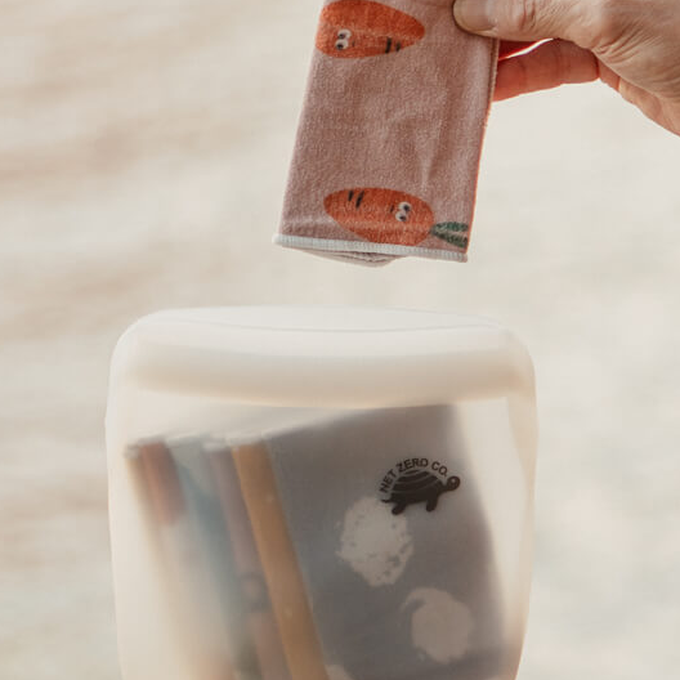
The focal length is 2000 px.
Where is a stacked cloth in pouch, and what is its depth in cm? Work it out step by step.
Position in the image: (334, 558)
Edge pixels: (130, 452), (509, 648)
Size in pixels = sqrt((509 - 130)^2 + (648 - 452)^2) = 427 px
Real size ≈ 17.3 cm
Depth = focal length * real size / size in pixels = 2000 * 17.3 / 427 = 81.0 cm
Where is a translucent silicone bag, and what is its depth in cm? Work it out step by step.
Position in the image: (320, 509)
Edge pixels: (107, 462), (528, 551)
Size in pixels = sqrt((528 - 107)^2 + (551 - 462)^2) = 430 px
Real size ≈ 17.5 cm
Depth = focal length * real size / size in pixels = 2000 * 17.5 / 430 = 81.4 cm
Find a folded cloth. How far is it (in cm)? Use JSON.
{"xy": [392, 106], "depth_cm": 88.6}
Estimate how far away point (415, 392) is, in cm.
80.3
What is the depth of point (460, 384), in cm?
81.1
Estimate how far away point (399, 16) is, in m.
0.881
